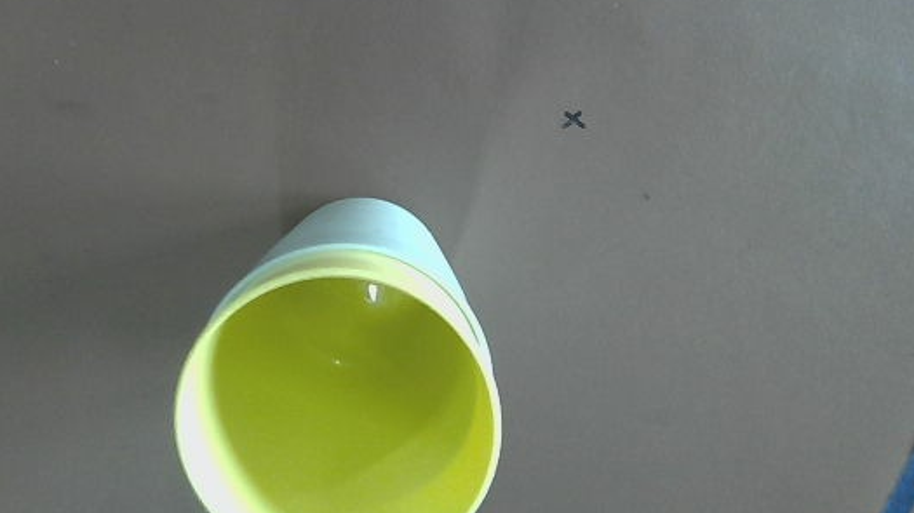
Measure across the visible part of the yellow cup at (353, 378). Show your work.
Real size ≈ 7.8 cm
Edges: (180, 378), (493, 378)
Apparent size = 493 - 180 = 313 px
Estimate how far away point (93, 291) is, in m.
0.290
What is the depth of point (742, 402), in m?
0.293
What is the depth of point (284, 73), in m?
0.274
